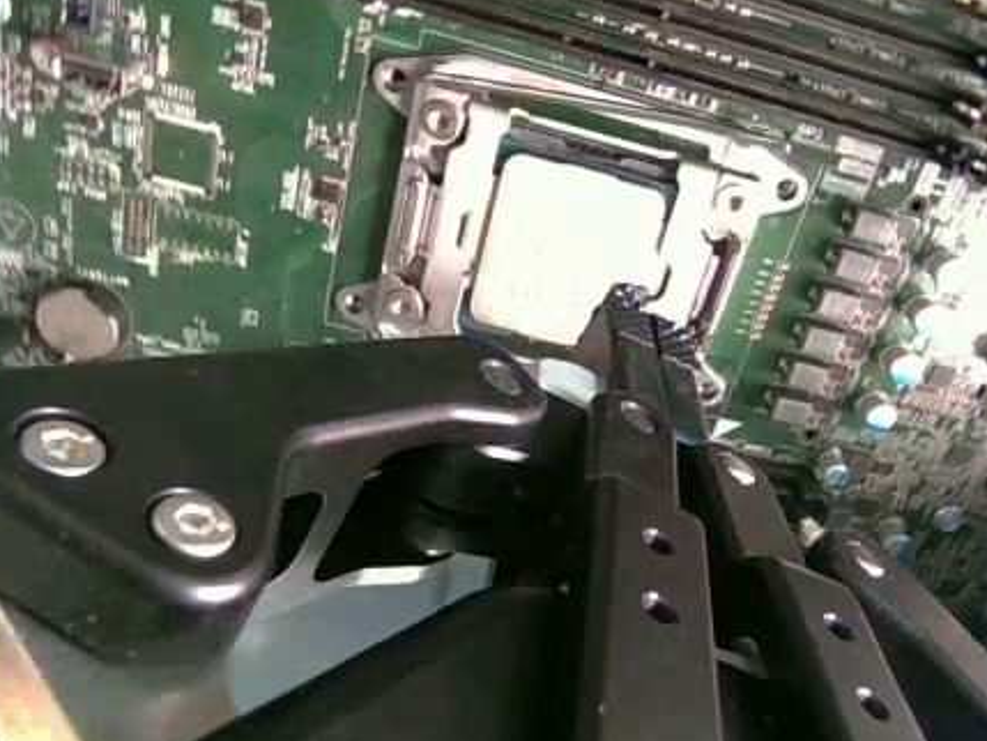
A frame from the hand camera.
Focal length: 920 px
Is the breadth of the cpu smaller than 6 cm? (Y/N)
Y
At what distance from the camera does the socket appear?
about 21.1 cm
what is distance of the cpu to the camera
about 21.5 cm
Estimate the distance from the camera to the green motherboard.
about 20.9 cm
